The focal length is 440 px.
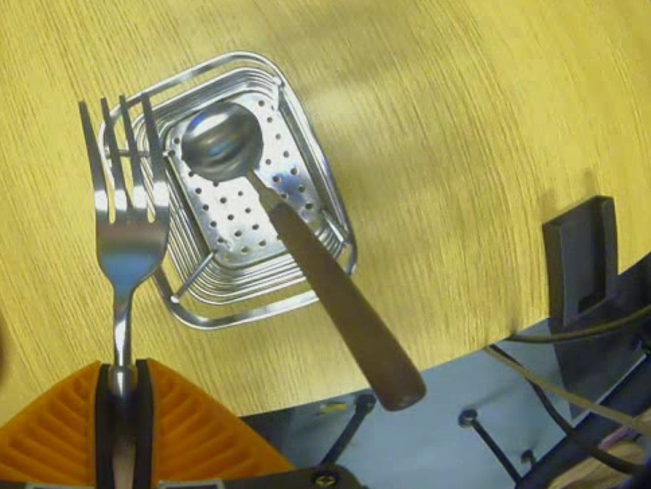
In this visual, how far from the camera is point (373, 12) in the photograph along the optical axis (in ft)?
0.774

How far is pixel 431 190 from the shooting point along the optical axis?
0.853 feet

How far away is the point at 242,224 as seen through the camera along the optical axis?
0.813ft

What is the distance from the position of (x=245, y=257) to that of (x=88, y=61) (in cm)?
17.4

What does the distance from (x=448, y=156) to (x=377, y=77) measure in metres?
0.067

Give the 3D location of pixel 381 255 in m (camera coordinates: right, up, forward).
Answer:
(0.034, -0.008, 0.265)

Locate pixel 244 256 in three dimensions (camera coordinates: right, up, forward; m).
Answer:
(-0.047, -0.008, 0.254)

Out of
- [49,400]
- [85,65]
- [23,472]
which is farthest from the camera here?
[85,65]

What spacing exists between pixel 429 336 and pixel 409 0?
0.234 meters

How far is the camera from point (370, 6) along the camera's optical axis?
235mm

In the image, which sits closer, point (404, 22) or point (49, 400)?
point (49, 400)

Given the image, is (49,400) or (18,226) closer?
(49,400)

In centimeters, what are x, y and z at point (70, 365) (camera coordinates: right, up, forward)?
(-17.2, -10.7, 26.8)

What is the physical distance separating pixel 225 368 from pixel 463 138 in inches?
8.62

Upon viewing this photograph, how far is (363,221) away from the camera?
0.261 m

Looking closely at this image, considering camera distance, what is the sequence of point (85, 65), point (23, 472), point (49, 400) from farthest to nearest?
point (85, 65)
point (49, 400)
point (23, 472)

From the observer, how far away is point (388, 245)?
26.4cm

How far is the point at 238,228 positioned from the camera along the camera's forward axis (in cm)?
24.8

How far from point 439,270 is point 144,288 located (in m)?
0.185

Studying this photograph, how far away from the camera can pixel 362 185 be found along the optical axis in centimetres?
25.6

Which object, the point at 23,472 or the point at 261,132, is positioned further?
the point at 261,132

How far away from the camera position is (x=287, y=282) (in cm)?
26.2

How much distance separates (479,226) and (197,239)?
0.573 ft
